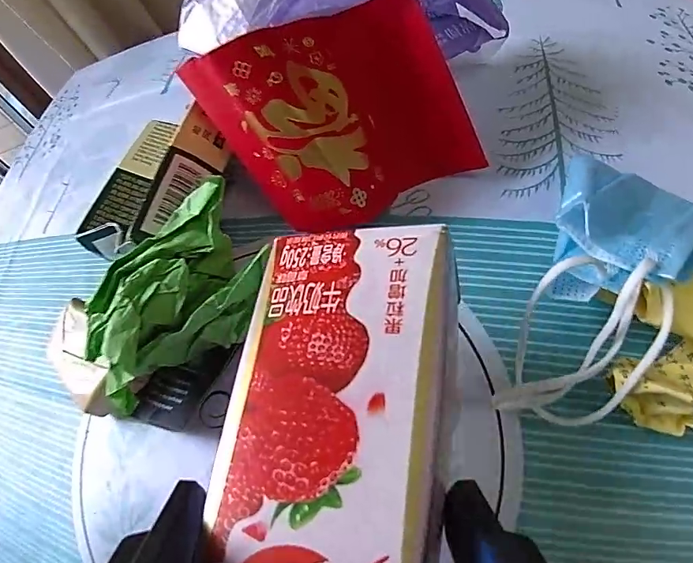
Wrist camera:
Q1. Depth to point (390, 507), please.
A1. Roughly 85 millimeters from the viewpoint.

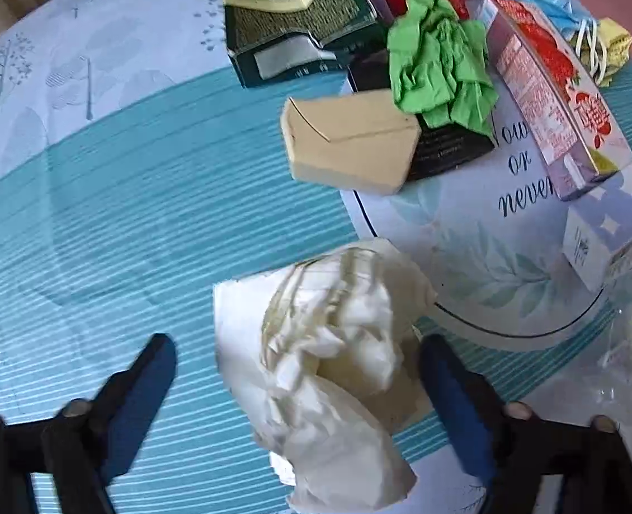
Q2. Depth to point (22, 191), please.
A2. Roughly 152 millimeters from the viewpoint.

